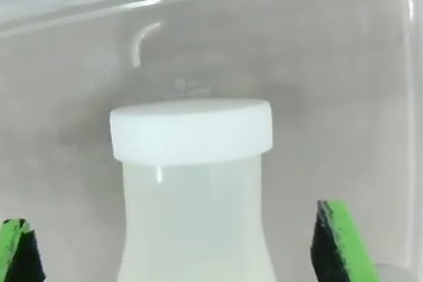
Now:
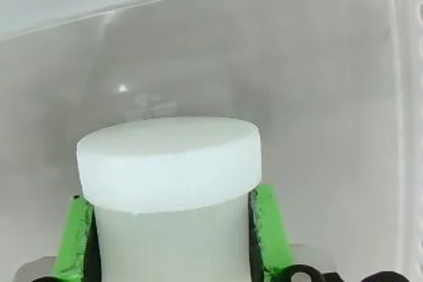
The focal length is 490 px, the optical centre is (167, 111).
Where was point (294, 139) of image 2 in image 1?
[314, 129]
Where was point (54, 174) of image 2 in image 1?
[96, 149]
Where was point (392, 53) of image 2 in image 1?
[404, 55]
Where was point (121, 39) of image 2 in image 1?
[165, 30]
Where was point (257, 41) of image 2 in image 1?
[285, 37]
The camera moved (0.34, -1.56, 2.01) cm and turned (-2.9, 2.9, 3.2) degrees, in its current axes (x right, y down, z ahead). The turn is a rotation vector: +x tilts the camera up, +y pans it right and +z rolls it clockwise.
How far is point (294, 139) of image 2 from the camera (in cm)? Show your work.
Same point in image 1: (314, 129)
Lens distortion: too large to triangulate
Estimated depth ≈ 17.4 cm
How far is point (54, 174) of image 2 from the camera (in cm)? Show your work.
Same point in image 1: (96, 149)
Lens distortion: small
Without the rotation = (96, 149) rotated by (2.9, -2.9, -3.2) degrees = (72, 129)
Disparity in y = 129 - 174 = -45 px
Pixels from centre = 129 - 111 = 18 px
Depth = (focal length * move down - pixels from centre * move ahead) / disparity = (490 * (-1.56) - 18 * 2.01) / (-45) = (-764.4 - 36.18) / (-45) = -800.58 / (-45) = 17.8 cm
